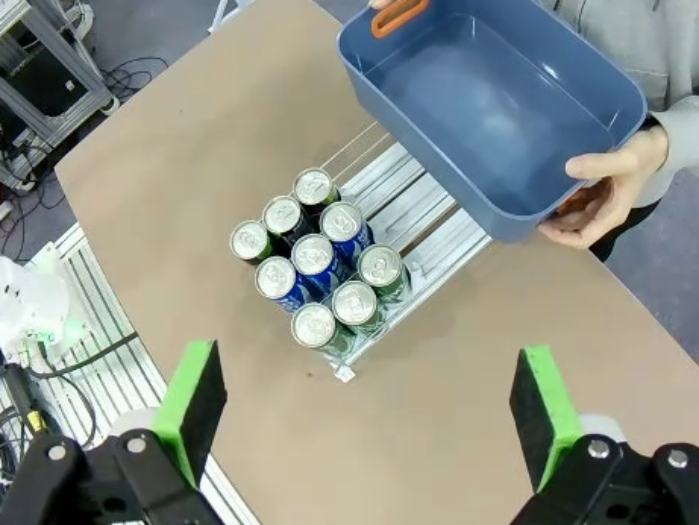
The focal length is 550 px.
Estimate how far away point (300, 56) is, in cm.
94.0
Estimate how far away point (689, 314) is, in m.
1.48
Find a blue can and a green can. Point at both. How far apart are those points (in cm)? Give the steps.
Blue can: pixel (317, 260), depth ≈ 64.2 cm
Green can: pixel (384, 270), depth ≈ 62.3 cm
Difference in the image plane ≈ 7.9 cm
Depth difference = 64.2 - 62.3 = 1.9 cm
Distance = sqrt(difference in the image plane^2 + depth difference^2) = sqrt(7.9^2 + 1.9^2) = 8.1 cm
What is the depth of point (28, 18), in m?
1.51
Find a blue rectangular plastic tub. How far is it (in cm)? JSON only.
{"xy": [492, 93], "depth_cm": 60.1}
